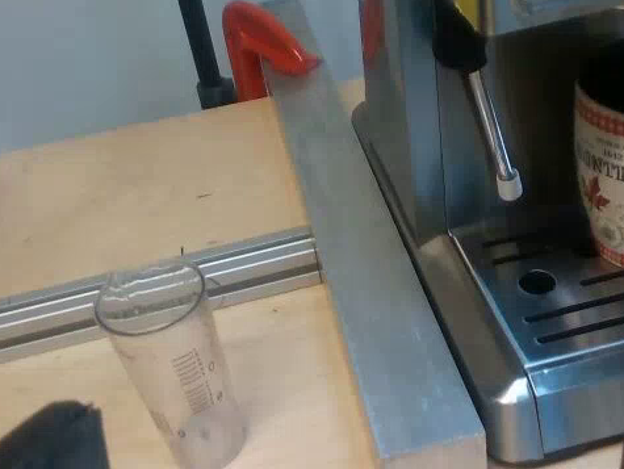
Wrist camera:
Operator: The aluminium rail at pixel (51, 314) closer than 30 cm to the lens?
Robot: No.
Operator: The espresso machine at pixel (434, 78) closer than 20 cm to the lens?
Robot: No.
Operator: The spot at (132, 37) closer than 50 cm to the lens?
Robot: No.
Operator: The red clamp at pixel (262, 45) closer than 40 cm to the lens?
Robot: No.
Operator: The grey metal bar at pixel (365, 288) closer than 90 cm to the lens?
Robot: Yes.
